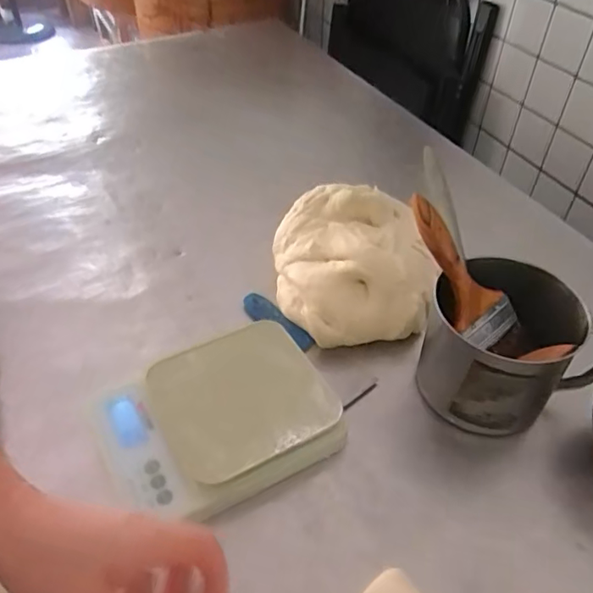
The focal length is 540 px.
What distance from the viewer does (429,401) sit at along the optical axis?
1.651ft

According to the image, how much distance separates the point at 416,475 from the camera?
1.532 ft

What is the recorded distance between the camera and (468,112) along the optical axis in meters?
1.28

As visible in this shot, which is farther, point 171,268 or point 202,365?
point 171,268

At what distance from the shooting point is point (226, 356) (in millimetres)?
507

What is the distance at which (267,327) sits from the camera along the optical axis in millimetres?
533

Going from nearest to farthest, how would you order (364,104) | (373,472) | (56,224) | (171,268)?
(373,472) < (171,268) < (56,224) < (364,104)

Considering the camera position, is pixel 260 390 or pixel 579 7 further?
pixel 579 7

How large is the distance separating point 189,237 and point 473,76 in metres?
0.90

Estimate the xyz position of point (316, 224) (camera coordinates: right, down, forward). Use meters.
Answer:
(0.022, -0.082, 0.609)

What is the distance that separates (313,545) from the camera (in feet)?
1.35

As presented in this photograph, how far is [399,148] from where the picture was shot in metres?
0.85

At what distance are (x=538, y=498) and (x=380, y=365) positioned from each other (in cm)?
18.0

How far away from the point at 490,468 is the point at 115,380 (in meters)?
0.35

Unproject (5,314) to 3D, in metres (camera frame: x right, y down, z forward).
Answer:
(-0.309, 0.019, 0.575)

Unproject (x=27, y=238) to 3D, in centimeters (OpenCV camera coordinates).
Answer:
(-34.3, -7.4, 69.1)

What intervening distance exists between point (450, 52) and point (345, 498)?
4.080 feet

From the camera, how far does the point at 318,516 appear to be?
16.90 inches

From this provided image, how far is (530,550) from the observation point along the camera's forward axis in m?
0.42

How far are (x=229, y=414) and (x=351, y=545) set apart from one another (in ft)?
0.47

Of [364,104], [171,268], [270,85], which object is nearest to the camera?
[171,268]

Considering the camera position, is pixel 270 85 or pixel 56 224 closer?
pixel 56 224

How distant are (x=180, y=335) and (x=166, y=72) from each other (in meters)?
0.74
